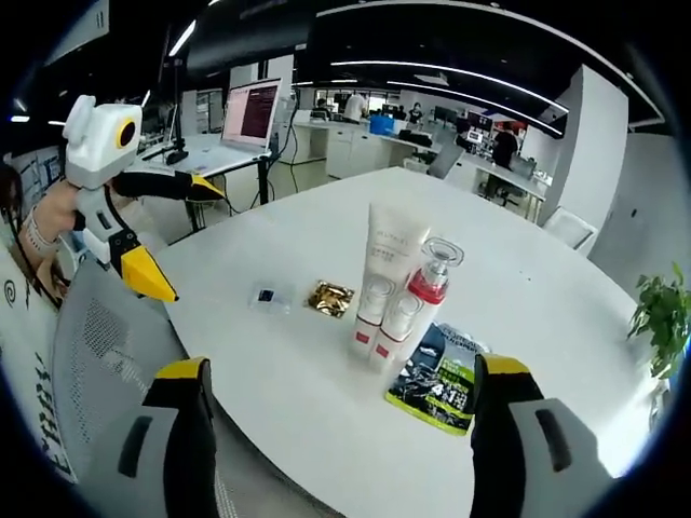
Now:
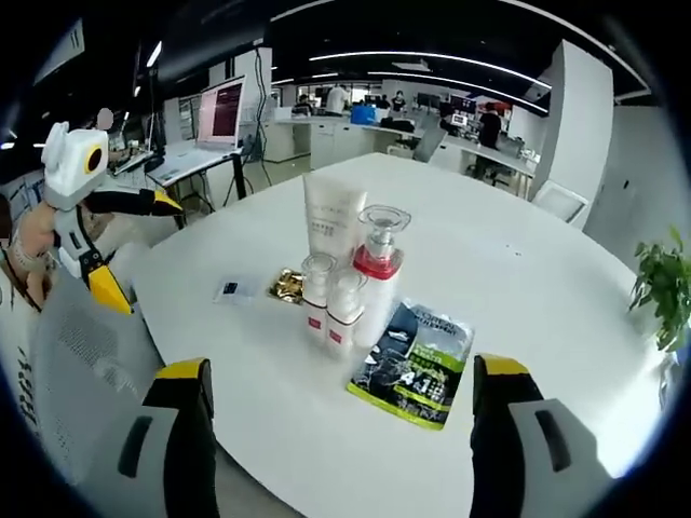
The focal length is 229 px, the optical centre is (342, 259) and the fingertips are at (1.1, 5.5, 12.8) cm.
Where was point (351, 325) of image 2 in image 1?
[402, 342]
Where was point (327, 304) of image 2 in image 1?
[382, 323]
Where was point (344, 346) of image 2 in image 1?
[388, 360]
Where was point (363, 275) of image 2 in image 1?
[419, 300]
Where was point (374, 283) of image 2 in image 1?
[427, 307]
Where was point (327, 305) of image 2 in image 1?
[382, 324]
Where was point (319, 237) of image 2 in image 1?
[378, 261]
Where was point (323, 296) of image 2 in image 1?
[378, 315]
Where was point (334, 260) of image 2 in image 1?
[392, 284]
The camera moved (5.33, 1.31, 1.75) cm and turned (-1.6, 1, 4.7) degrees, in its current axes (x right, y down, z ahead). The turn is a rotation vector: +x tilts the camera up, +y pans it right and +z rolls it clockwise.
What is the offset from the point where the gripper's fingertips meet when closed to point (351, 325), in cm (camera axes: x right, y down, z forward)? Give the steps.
Same point in image 1: (402, 342)
Lens distortion: too large to triangulate
Depth by eye ≈ 20.1 cm
Right of the camera ≈ 0.8 cm
Down from the camera ≈ 6.0 cm
From the fingertips = (right, down, depth) - fingertips = (0.8, 6.0, 20.1) - (1.1, 5.5, 12.8) = (-0.3, 0.5, 7.3) cm
Would closing now pinch that exact spot? no
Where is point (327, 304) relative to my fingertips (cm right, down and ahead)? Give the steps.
Same point in image 1: (382, 323)
Lens distortion: small
Corrected for the turn = (382, 323) rotated by (1.6, -1, -4.7) degrees = (382, 313)
Parallax in x = 382 - 327 = 55 px
Pixels from centre = 382 - 342 = 40 px
Depth = (focal length × move right - pixels from centre × move ahead) / parallax = (229 × 5.33 - 40 × 1.75) / 55 = (1220.57 - 70) / 55 = 1150.57 / 55 = 20.9 cm
Right of the camera = (x - centre x) × depth / focal length = (327 - 342) × 20.9 / 229 = -1.4 cm
Down from the camera = (y - centre y) × depth / focal length = (304 - 259) × 20.9 / 229 = 4.1 cm
From the fingertips = (right, down, depth) - fingertips = (-1.4, 4.1, 20.9) - (1.1, 5.5, 12.8) = (-2.5, -1.4, 8.1) cm
Would closing now pinch that exact spot? no
